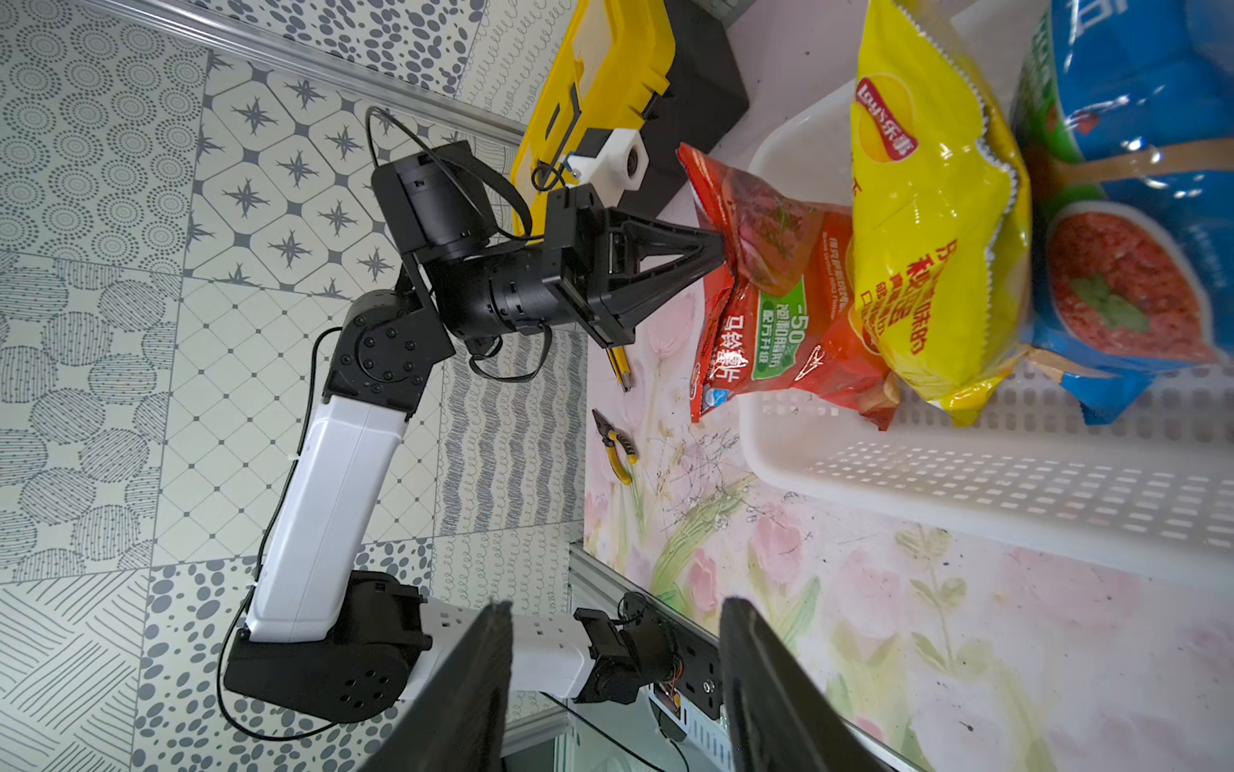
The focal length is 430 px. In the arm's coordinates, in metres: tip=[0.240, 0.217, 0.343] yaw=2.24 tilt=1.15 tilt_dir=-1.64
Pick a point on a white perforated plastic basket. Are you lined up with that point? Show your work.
White perforated plastic basket: pixel (1120, 494)
Where the gripper would land if lowered vertically: (1014, 543)
Error right in the image ~ 0.028 m
Error up in the image ~ 0.022 m
Image right, in the arm's axes = (cos(yaw), sin(yaw)) = (cos(2.24), sin(2.24)) = (-0.620, 0.784)
Image up, in the arm's axes = (-sin(yaw), cos(yaw)) = (-0.784, -0.620)
Move = error right * image right + error up * image up = 0.028 * (-0.620, 0.784) + 0.022 * (-0.784, -0.620) = (-0.035, 0.008) m
Goal = tip + move = (0.240, 0.217) + (-0.035, 0.008) = (0.205, 0.225) m
Distance to move = sqrt((-0.035)**2 + 0.008**2) = 0.036 m
Lined up (within 0.02 m)? 0.036 >= 0.02, so no
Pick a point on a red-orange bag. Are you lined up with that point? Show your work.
Red-orange bag: pixel (777, 339)
Where the gripper would land if lowered vertically: (1014, 543)
Error right in the image ~ -0.076 m
Error up in the image ~ 0.104 m
Image right, in the arm's axes = (cos(yaw), sin(yaw)) = (cos(2.24), sin(2.24)) = (-0.620, 0.784)
Image up, in the arm's axes = (-sin(yaw), cos(yaw)) = (-0.784, -0.620)
Move = error right * image right + error up * image up = -0.076 * (-0.620, 0.784) + 0.104 * (-0.784, -0.620) = (-0.034, -0.124) m
Goal = tip + move = (0.240, 0.217) + (-0.034, -0.124) = (0.206, 0.093) m
Distance to move = sqrt((-0.034)**2 + (-0.124)**2) = 0.129 m
Lined up (within 0.02 m)? 0.129 >= 0.02, so no
